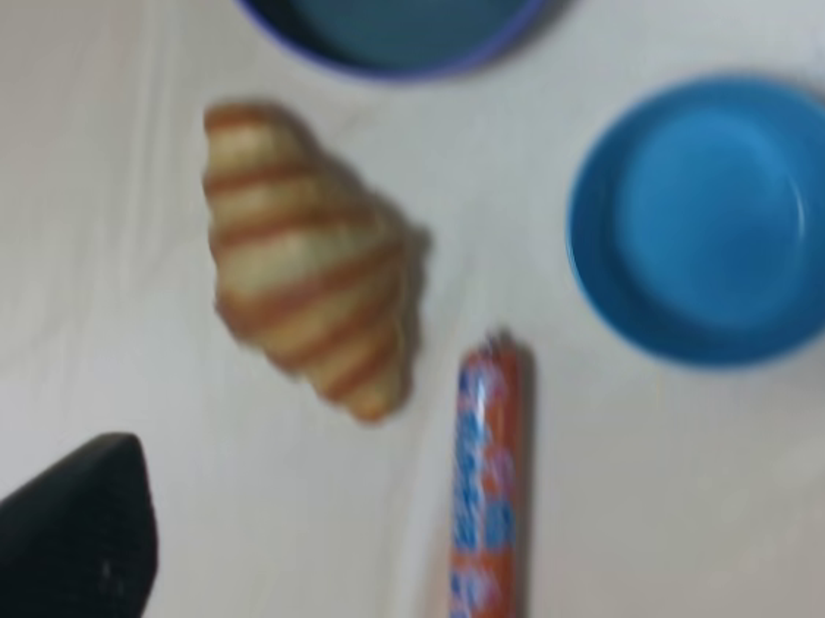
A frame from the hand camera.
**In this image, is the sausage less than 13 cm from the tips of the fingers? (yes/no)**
no

